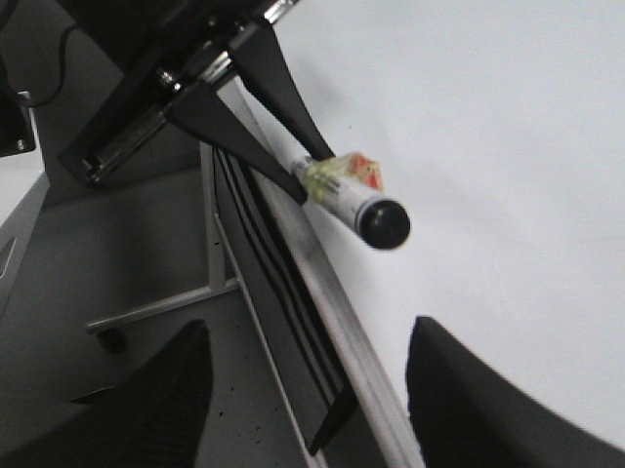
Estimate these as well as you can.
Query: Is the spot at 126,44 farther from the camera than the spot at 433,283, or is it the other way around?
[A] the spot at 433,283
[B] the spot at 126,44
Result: A
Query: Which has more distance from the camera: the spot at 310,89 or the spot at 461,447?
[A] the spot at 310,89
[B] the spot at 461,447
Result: A
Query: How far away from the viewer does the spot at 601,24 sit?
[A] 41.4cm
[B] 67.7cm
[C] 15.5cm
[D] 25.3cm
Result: D
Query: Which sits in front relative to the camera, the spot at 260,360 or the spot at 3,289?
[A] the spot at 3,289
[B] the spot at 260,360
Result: A
